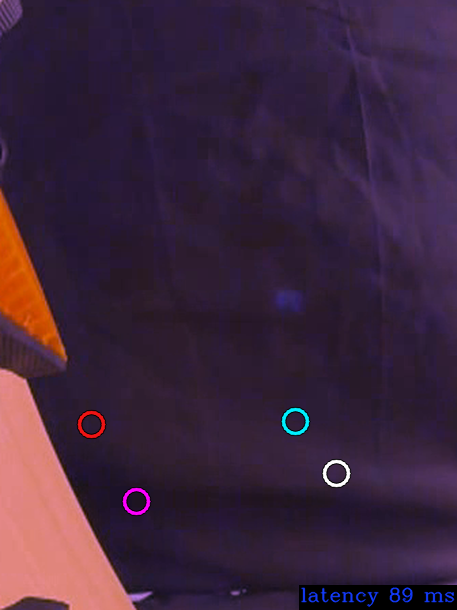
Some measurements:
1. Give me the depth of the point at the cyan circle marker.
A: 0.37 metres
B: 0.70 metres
B
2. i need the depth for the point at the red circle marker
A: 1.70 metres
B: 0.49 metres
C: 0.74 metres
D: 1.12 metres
C
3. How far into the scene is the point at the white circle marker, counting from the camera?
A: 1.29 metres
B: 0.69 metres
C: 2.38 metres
B
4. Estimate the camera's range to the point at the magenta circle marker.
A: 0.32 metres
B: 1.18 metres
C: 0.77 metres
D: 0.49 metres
C
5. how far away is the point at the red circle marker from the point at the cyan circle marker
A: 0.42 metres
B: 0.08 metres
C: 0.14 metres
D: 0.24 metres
A
